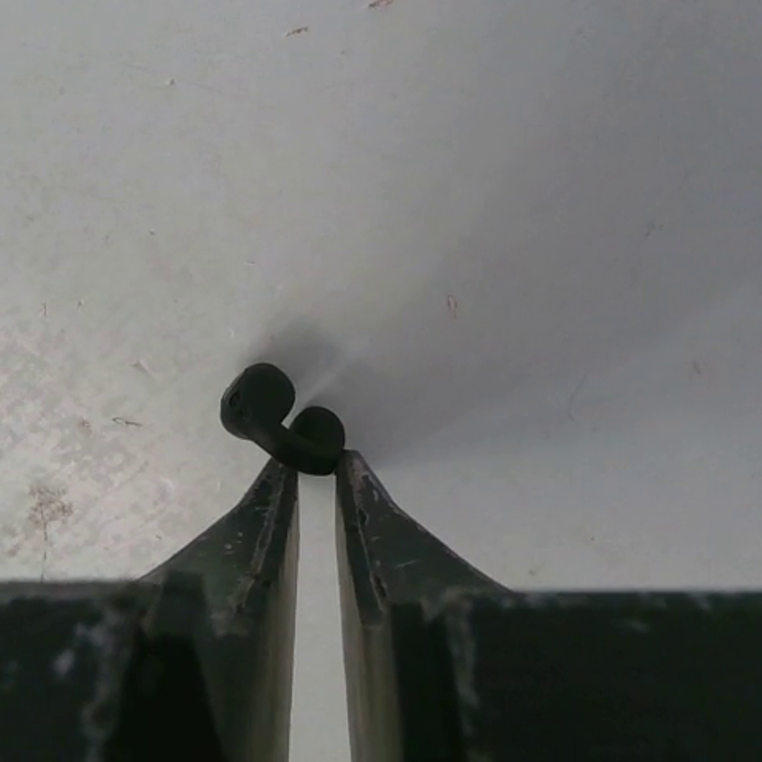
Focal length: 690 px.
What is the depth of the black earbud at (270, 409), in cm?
14.6
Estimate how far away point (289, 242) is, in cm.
13.4
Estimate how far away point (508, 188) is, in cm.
13.0
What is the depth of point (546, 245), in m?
0.13
